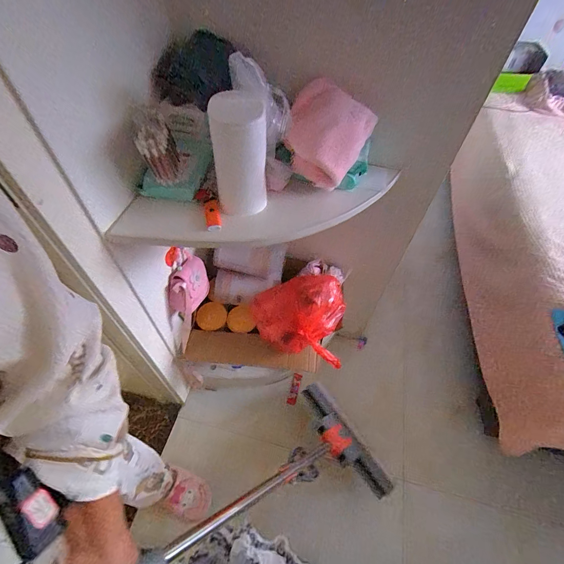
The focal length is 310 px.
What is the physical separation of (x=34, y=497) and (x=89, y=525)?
0.075 metres

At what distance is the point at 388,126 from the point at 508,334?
2.897 feet

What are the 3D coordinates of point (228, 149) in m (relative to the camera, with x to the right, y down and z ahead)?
(-0.091, -0.224, 0.522)

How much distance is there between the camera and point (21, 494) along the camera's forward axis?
0.889 ft

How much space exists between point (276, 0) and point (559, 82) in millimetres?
1902

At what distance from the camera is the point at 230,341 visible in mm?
979

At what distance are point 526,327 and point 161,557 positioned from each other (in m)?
1.165

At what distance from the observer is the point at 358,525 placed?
1027mm

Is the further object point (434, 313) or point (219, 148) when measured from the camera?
point (434, 313)

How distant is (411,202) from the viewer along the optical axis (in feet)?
2.657

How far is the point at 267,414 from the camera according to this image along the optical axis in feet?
3.804

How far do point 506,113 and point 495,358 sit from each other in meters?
1.289

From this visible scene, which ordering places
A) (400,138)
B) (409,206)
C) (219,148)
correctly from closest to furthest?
(219,148)
(400,138)
(409,206)

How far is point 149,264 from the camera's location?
0.694m

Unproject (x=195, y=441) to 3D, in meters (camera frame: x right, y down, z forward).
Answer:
(-0.310, 0.569, 1.098)

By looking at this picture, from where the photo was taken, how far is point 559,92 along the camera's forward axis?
154.2 cm

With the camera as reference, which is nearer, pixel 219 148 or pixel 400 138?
pixel 219 148

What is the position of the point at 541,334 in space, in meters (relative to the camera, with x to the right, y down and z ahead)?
(0.819, 0.164, 0.973)

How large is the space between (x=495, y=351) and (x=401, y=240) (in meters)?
0.535

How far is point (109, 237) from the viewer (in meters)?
0.544

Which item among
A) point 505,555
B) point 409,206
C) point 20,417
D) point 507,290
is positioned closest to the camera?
point 20,417

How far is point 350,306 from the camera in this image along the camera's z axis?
4.414 feet
